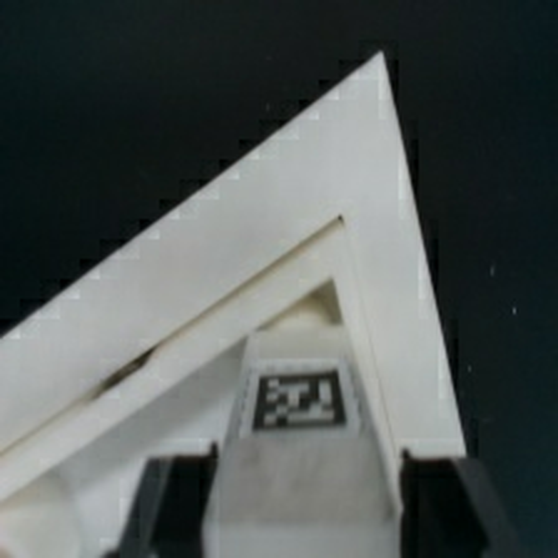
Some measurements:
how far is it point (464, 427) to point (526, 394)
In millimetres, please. 24
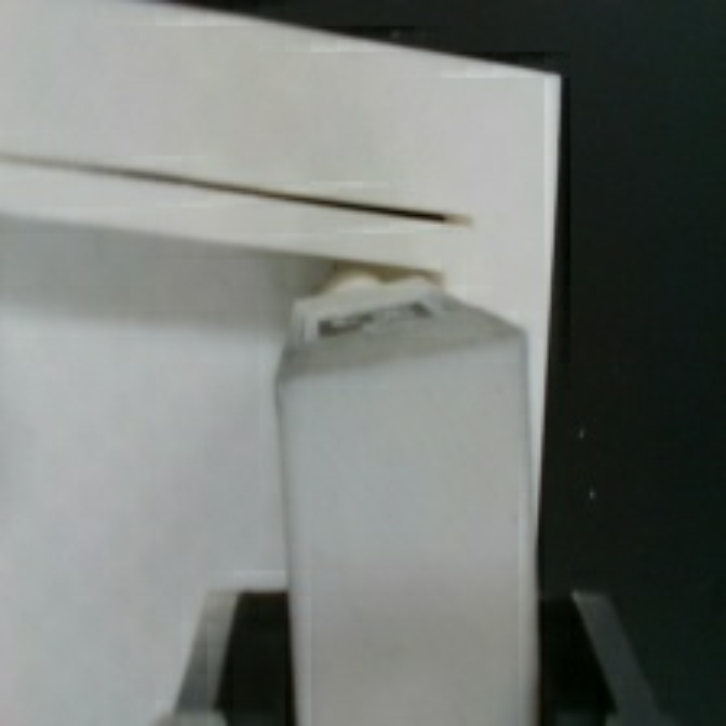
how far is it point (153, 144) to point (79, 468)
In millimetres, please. 61
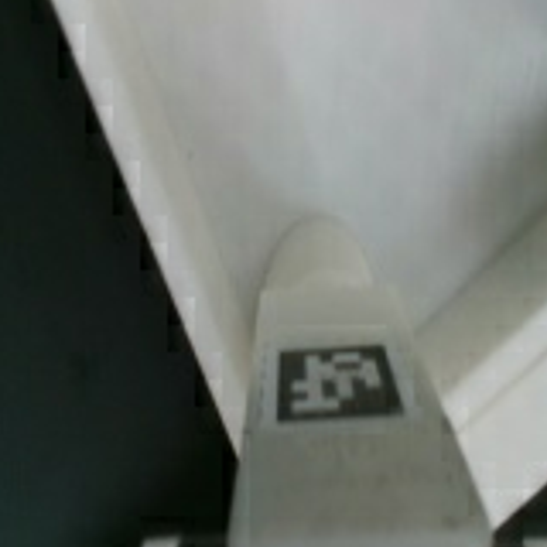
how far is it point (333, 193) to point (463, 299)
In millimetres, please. 43
